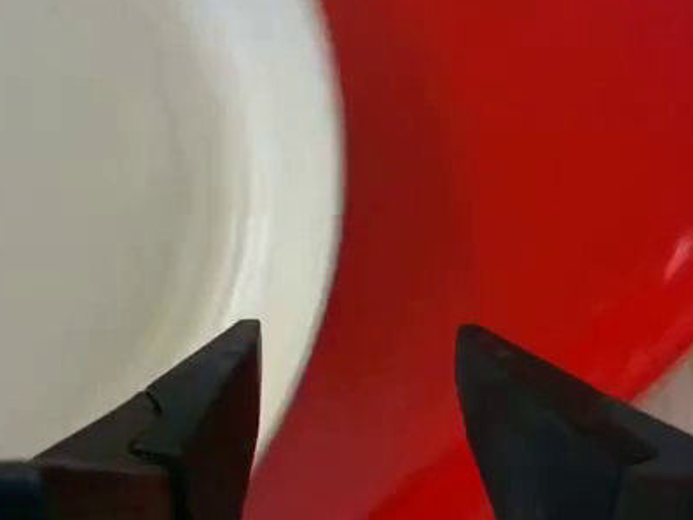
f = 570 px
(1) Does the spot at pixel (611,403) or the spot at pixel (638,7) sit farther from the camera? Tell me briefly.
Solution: Farther: the spot at pixel (638,7)
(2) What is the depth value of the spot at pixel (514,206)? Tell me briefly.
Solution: Approximately 20.6 cm.
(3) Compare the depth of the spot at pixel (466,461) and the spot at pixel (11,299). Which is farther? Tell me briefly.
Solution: The spot at pixel (466,461) is the more distant one.
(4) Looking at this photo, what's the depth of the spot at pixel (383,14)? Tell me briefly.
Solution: The spot at pixel (383,14) sits about 19.0 cm away.
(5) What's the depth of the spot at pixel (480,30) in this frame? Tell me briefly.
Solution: About 20.1 cm from the camera.
